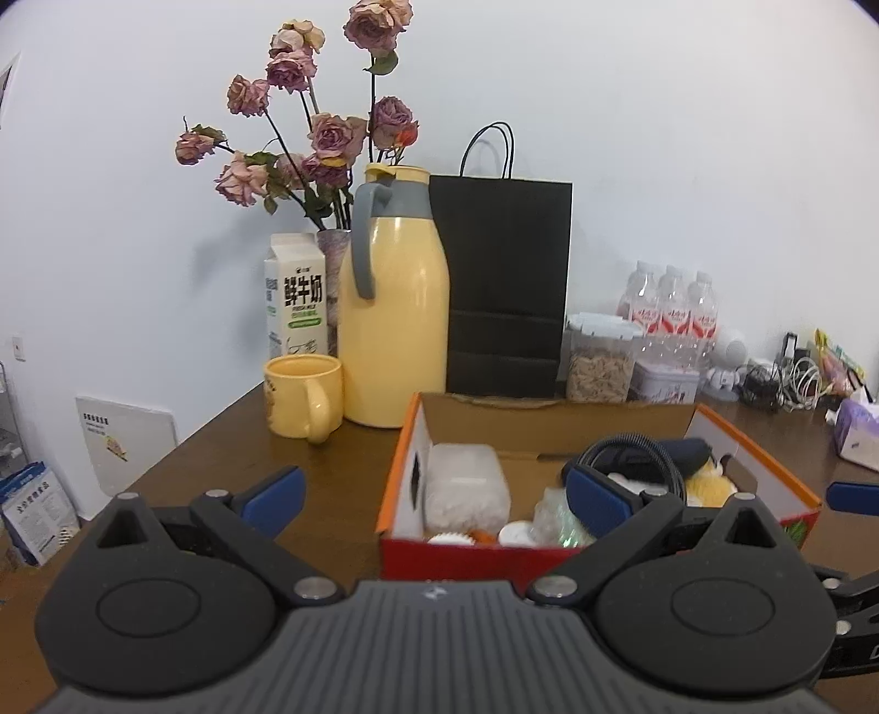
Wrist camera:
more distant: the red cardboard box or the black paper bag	The black paper bag.
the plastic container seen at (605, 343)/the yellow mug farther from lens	The plastic container.
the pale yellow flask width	131 millimeters.
